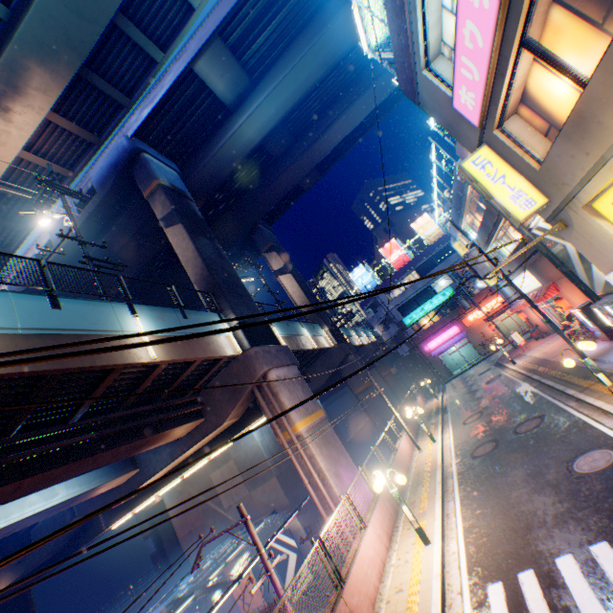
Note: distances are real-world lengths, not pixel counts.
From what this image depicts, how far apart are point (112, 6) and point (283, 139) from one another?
15.1 meters

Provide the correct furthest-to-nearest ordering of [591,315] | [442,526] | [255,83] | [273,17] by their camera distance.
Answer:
[255,83], [273,17], [591,315], [442,526]

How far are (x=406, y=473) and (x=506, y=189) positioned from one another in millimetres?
13912

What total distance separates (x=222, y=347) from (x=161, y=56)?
15.9 metres

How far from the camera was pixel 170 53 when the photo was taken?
16.6 m

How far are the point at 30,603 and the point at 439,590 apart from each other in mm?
35717

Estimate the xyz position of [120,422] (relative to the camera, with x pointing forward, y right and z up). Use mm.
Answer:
(11984, -7284, -4550)

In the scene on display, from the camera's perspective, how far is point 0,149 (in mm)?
14758

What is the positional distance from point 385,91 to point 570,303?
22308 mm

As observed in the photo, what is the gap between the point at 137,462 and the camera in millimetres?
17031

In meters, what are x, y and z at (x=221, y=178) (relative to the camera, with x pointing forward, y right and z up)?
(24.83, -6.87, 10.36)

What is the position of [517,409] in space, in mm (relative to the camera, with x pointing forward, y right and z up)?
(15422, 10627, -5181)

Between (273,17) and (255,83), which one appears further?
(255,83)

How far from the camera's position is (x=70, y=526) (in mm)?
2826

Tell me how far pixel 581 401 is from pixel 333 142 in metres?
26.5

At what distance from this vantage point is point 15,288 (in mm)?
23672

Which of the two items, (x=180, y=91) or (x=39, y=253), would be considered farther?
(x=39, y=253)

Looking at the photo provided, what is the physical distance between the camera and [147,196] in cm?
1942

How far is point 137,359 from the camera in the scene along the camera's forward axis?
399 inches

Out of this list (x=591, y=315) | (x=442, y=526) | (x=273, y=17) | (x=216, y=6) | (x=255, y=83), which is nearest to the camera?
(x=442, y=526)

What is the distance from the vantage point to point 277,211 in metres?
35.2

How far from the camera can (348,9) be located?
19.5 meters
